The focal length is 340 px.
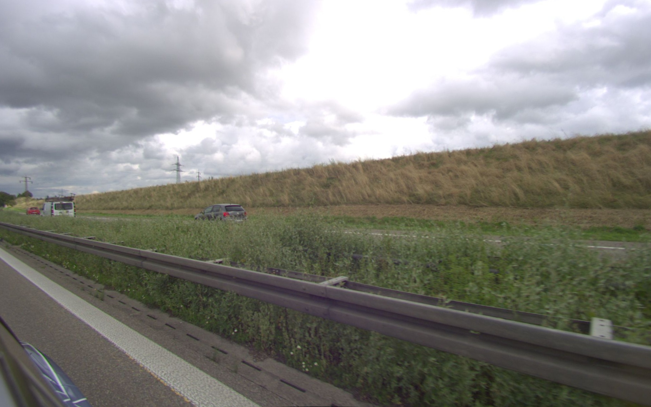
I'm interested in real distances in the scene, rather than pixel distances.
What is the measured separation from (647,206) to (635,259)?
58.8 ft

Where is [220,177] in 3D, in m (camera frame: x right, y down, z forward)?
(-15.48, -3.74, 52.36)

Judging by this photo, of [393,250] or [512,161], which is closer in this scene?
[393,250]

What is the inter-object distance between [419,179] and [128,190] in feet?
232

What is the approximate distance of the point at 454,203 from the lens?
71.5 feet

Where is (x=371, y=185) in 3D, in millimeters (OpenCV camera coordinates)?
(4328, -1431, 28514)

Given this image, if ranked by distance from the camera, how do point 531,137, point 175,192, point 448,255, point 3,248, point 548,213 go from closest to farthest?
point 448,255, point 3,248, point 548,213, point 531,137, point 175,192

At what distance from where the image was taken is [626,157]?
61.9 feet

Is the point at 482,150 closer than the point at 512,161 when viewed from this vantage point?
No

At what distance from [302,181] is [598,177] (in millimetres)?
24084

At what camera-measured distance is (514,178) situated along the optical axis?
21261mm

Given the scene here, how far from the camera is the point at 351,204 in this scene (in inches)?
1073

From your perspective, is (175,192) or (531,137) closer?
(531,137)

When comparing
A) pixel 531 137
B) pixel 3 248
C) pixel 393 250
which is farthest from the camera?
pixel 531 137

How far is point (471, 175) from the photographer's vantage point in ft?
76.4

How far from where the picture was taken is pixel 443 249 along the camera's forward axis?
3925 mm

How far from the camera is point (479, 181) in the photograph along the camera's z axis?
2231 cm

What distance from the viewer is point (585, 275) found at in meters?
2.65

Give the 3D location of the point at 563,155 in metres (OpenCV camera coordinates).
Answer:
(15.20, -2.84, 21.15)

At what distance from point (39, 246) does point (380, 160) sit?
1033 inches

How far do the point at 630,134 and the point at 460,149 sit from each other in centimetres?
1038

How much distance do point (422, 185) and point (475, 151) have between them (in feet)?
17.9

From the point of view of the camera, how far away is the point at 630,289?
307 cm
